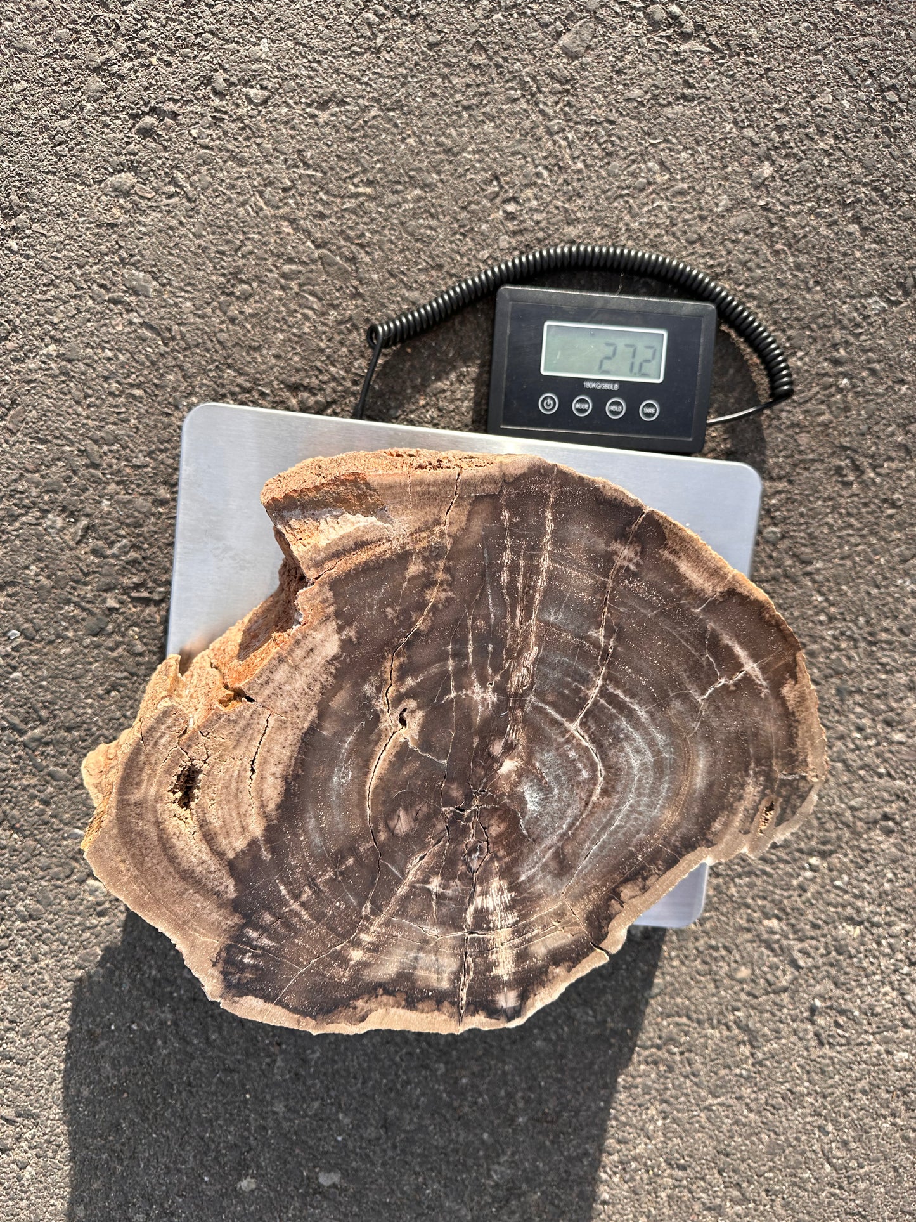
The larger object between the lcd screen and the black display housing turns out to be the black display housing.
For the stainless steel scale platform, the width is 30.2 centimeters.
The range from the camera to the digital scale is 50.7 centimeters.
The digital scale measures 35.5 centimeters across.
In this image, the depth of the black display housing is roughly 50.6 centimeters.
